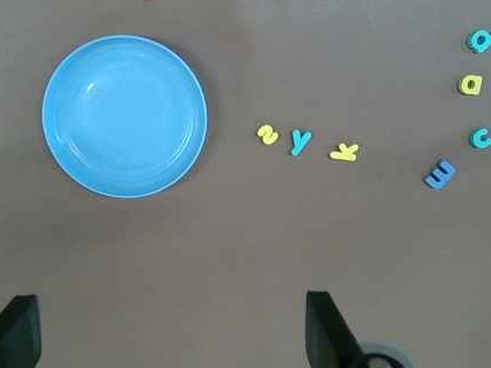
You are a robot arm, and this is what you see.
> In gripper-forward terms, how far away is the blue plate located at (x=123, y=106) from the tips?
16 in.
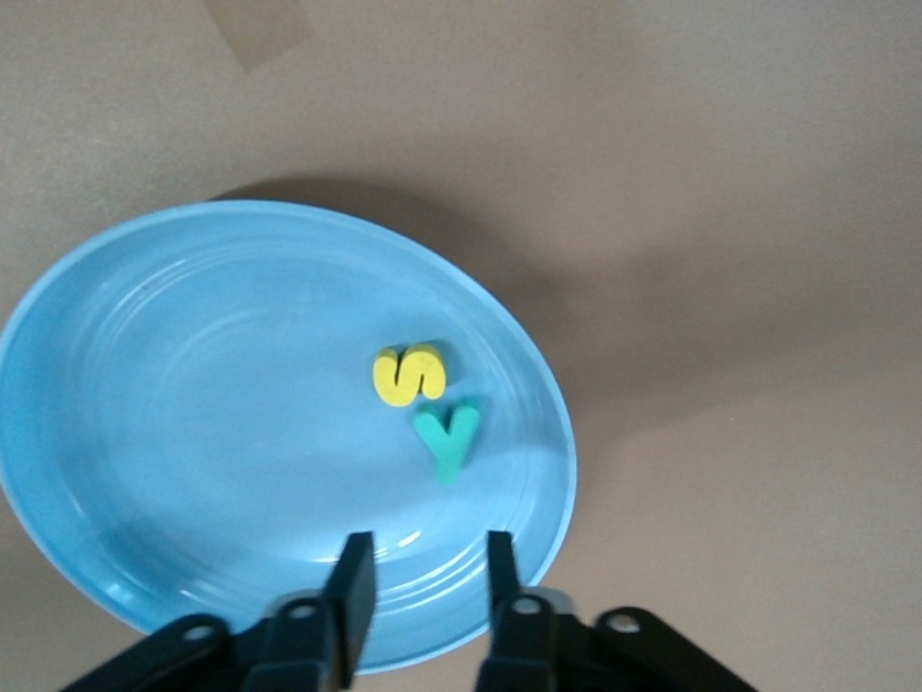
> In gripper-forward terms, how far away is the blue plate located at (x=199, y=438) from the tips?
2 in.
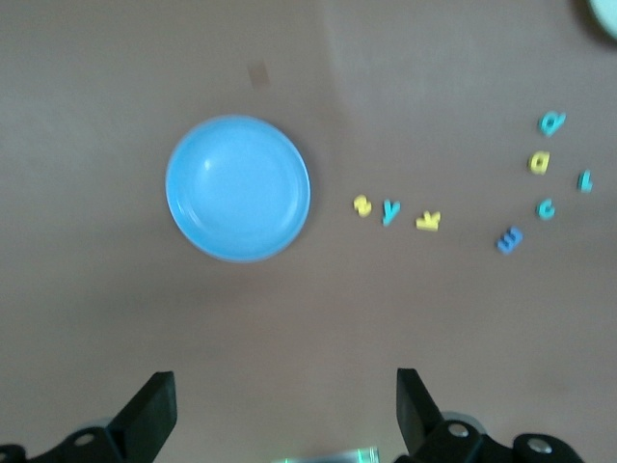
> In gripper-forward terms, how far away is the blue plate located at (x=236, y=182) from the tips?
15 in.
